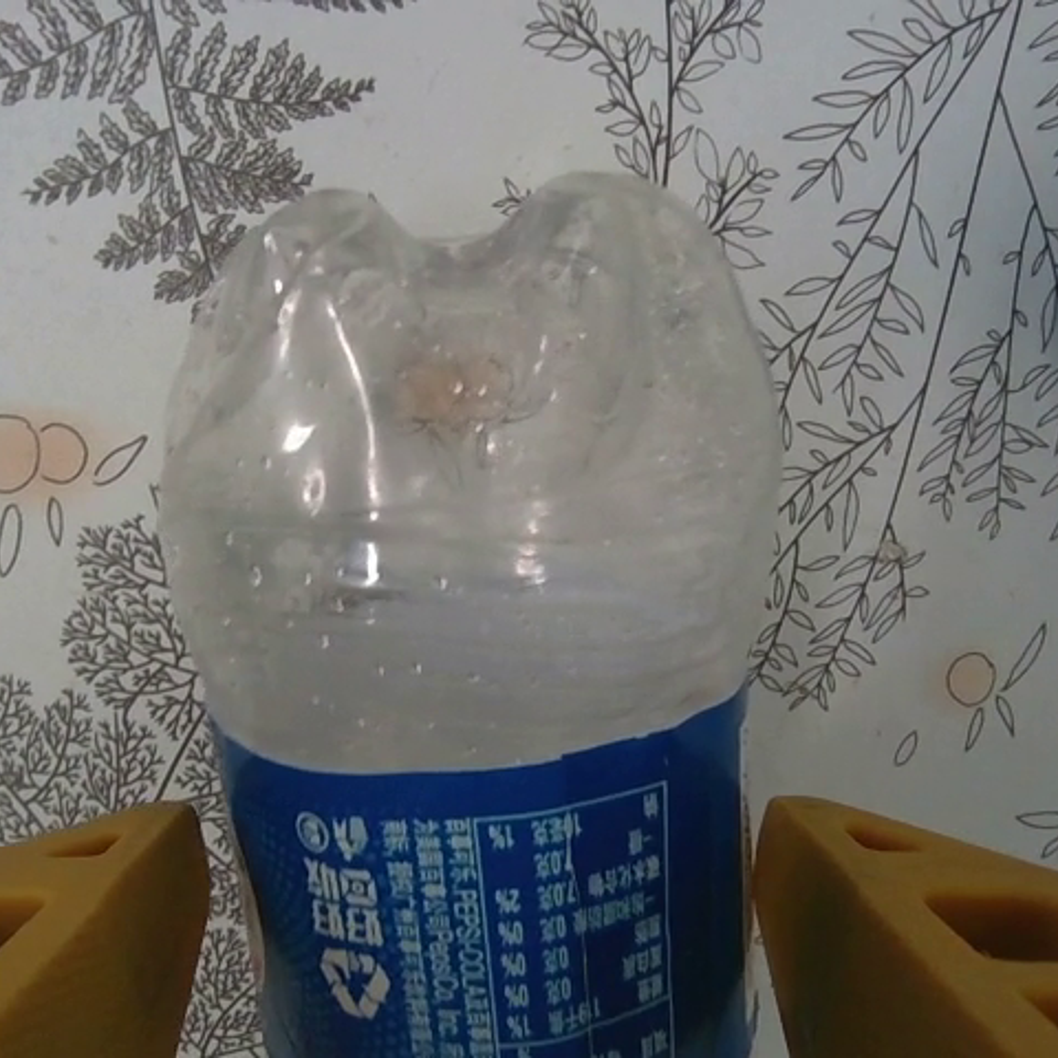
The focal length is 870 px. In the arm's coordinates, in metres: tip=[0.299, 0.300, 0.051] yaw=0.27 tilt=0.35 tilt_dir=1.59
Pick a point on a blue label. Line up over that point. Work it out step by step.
Blue label: pixel (545, 909)
Going straight down, the gripper lands at: (481, 843)
Error right in the image ~ 0.004 m
Error up in the image ~ 0.005 m, after correcting for the viewing angle (in raw pixels, the point is below the landing spot)
Image right, in the arm's axes = (cos(yaw), sin(yaw)) = (cos(0.27), sin(0.27)) = (0.964, 0.267)
Image up, in the arm's axes = (-sin(yaw), cos(yaw)) = (-0.267, 0.964)
Move = error right * image right + error up * image up = 0.004 * (0.964, 0.267) + 0.005 * (-0.267, 0.964) = (0.003, 0.006) m
Goal = tip + move = (0.299, 0.300) + (0.003, 0.006) = (0.302, 0.306) m
Length of the move = sqrt(0.003**2 + 0.006**2) = 0.007 m
Lined up already (within 0.02 m)? 0.007 < 0.02, so yes
